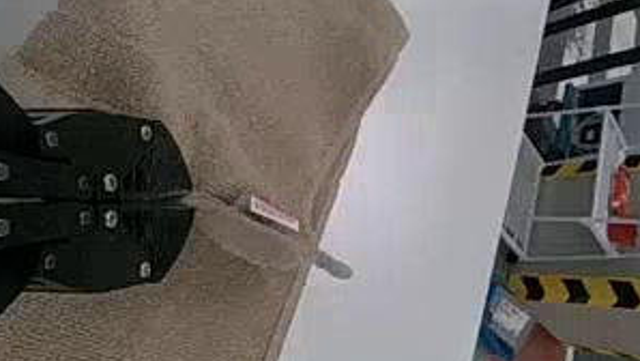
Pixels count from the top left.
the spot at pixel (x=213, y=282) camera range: 10 in
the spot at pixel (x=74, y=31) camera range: 8 in
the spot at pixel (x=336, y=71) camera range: 13 in
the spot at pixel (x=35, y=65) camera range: 8 in
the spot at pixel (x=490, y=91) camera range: 20 in
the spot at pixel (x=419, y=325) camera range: 15 in
